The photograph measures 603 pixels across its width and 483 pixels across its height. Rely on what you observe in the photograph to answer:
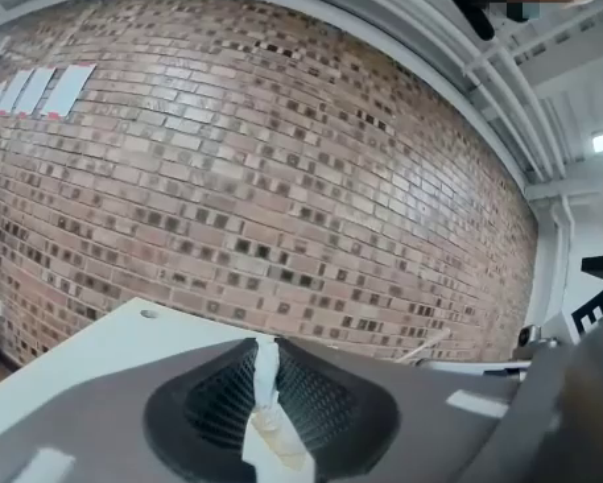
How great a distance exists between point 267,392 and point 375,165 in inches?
36.65

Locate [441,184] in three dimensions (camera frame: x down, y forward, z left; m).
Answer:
(-0.310, 1.008, -0.785)

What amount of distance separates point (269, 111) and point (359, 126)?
40.7 centimetres

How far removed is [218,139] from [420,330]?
1297 mm

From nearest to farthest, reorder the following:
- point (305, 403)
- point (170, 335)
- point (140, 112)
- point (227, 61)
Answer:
point (305, 403) → point (170, 335) → point (140, 112) → point (227, 61)

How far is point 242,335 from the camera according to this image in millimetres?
596

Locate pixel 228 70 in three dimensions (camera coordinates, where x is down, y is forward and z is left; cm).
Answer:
(-71.6, 63.2, 26.9)

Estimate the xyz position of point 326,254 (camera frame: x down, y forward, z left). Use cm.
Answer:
(4.8, 76.9, -9.7)

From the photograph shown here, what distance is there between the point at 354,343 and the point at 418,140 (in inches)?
41.80

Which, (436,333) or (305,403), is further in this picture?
(436,333)

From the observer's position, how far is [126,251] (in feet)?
1.71

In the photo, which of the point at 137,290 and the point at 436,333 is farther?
the point at 436,333

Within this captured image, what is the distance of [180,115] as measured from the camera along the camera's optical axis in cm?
57.5

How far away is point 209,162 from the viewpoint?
2.028 ft

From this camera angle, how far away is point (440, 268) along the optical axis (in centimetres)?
100.0

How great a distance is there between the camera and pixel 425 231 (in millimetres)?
955

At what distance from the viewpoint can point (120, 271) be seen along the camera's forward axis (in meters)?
0.51

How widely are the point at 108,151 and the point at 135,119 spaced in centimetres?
15.9

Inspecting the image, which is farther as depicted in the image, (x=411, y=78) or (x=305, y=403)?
(x=411, y=78)

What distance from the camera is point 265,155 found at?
0.69 metres

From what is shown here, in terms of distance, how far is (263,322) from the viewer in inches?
27.12

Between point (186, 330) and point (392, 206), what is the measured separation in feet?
3.07

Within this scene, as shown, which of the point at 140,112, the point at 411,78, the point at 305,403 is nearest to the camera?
the point at 305,403
